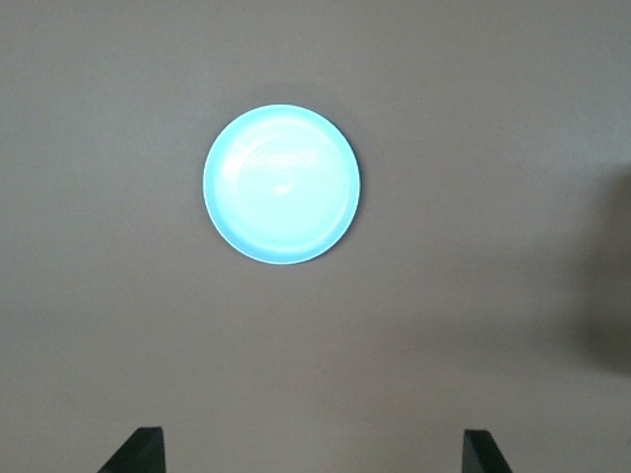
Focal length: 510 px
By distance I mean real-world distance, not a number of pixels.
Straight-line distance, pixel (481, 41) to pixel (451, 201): 18.5 centimetres.
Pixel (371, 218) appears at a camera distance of 61.0 centimetres.
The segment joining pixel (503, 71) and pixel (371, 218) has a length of 22.7 centimetres.
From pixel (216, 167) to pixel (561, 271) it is 43.0 centimetres.
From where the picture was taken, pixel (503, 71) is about 58.0 centimetres away.
